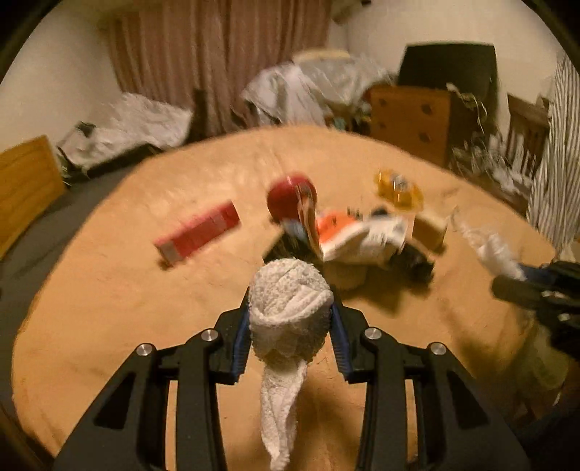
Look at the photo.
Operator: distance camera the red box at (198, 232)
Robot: 30.5 cm.
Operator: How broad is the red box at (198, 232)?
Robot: 4.5 cm.
